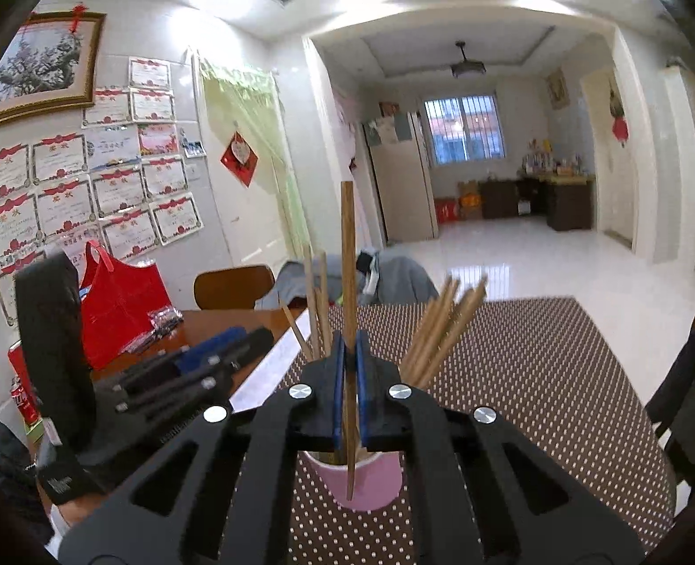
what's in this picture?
a black gripper is holding a wooden stick over a pot of sticks on a table in someone's home.
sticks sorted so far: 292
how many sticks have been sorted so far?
292 sticks have been sorted so far.
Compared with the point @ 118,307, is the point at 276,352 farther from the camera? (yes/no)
no
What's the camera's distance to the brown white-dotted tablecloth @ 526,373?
12.7 inches
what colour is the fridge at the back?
it's a pale grey or off-white colour.
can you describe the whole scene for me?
it's a bright room with a dotted cloth on the table and certificates covering the wall on the left. an archway opens onto an area with a fridge, a barred window and a cluttered counter. in front, a black gripper has hold of a wooden stick above a pot of similar sticks.
